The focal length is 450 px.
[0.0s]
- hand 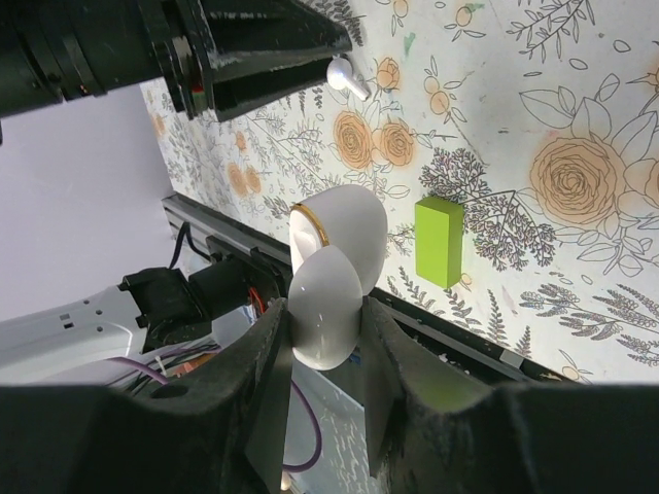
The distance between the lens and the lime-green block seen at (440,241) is 25.2 cm.
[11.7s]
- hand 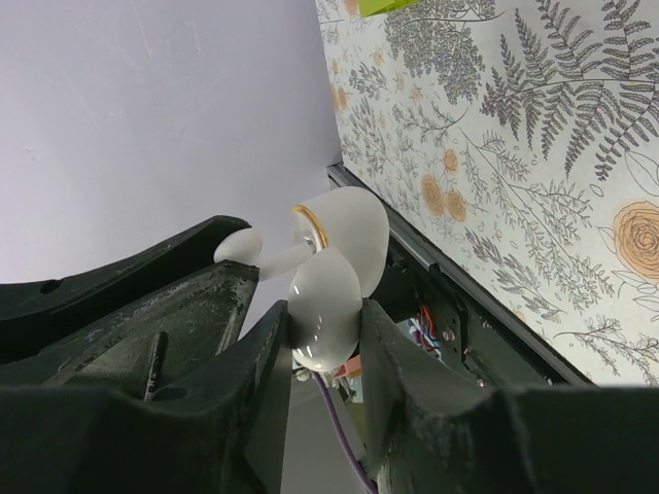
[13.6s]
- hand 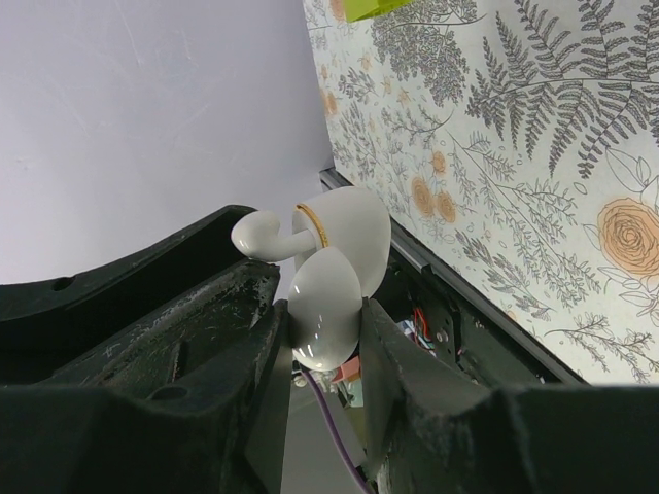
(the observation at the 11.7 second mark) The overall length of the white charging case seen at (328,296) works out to 3.8 cm.
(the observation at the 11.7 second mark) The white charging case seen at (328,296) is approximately 2.0 cm in width.
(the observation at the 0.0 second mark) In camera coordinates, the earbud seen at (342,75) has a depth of 27.1 cm.
